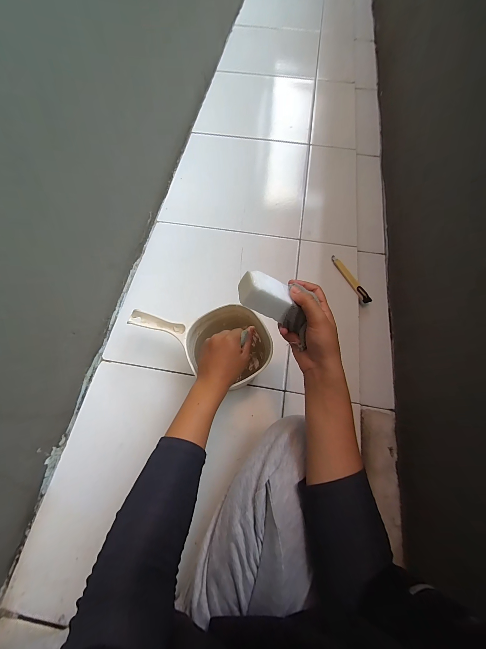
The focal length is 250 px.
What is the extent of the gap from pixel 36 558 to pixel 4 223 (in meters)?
0.520

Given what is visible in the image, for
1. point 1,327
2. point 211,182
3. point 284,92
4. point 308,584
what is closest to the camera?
point 308,584

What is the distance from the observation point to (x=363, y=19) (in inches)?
45.87

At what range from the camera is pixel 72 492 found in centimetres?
46.0

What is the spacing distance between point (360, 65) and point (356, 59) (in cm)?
3.8

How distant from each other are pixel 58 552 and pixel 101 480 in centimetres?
11.2

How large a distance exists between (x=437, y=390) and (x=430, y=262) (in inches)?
9.48

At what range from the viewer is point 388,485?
0.462 metres

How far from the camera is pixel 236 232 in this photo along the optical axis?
0.679 metres

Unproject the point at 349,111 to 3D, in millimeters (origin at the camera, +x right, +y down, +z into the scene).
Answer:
(380, -759, 906)

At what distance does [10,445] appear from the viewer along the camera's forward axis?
1.222 feet

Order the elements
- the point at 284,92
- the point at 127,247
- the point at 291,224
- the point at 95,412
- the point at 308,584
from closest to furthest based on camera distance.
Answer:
1. the point at 308,584
2. the point at 95,412
3. the point at 127,247
4. the point at 291,224
5. the point at 284,92

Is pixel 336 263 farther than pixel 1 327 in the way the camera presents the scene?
Yes

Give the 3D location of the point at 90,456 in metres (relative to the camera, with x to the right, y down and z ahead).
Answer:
(-0.290, 0.250, 0.481)

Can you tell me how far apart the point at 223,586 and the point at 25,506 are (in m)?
0.356

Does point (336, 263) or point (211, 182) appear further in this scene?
point (211, 182)

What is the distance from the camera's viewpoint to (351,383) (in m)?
0.536

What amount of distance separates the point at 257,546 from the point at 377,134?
3.752 feet

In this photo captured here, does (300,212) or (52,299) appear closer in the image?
(52,299)

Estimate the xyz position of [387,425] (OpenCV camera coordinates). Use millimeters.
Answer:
(288, 200, 504)

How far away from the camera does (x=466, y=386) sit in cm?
40.8

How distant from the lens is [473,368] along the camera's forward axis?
1.266ft

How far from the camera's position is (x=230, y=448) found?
47.5 centimetres
